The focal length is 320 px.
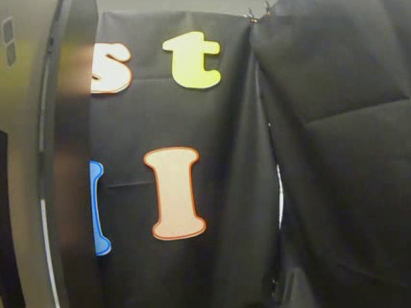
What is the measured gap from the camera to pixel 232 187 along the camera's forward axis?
3.035ft

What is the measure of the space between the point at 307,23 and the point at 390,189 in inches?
20.05

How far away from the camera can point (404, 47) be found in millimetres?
413

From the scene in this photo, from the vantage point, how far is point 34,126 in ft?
1.081

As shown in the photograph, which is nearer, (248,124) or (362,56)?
(362,56)

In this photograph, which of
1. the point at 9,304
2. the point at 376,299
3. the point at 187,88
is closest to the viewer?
the point at 9,304

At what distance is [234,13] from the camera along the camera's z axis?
3.631 ft

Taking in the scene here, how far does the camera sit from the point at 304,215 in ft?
2.498

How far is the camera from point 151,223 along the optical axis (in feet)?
2.709

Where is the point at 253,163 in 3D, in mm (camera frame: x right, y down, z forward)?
(144, 31, 935)

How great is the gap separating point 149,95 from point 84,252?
0.584 m

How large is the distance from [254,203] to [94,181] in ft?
1.535

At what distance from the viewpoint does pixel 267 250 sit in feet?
2.858

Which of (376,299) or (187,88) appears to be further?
(187,88)

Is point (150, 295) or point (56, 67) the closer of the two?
point (56, 67)

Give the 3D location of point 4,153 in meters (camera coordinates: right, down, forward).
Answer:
(-0.126, -0.008, 0.167)

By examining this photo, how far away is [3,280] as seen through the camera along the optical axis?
13.8cm

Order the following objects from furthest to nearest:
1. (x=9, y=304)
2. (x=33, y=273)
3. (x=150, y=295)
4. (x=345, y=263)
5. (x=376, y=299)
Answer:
(x=150, y=295)
(x=345, y=263)
(x=376, y=299)
(x=33, y=273)
(x=9, y=304)

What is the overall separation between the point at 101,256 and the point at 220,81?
27.84 inches

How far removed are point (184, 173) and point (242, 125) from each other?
257mm

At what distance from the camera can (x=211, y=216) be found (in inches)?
35.11

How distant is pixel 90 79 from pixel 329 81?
509 mm

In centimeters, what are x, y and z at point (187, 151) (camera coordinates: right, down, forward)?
(-5.1, -1.0, 90.1)
